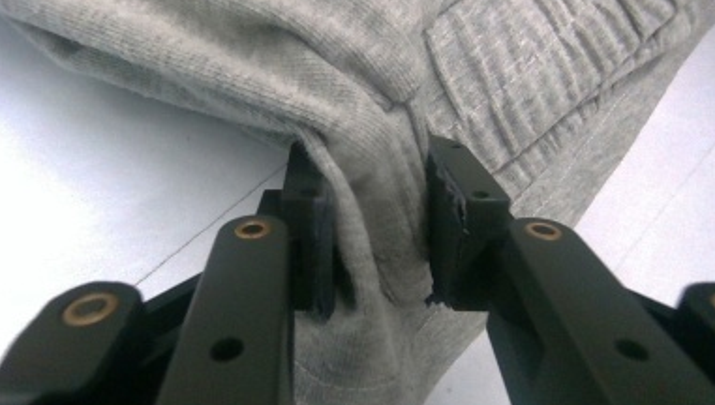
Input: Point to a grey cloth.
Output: [517, 87]
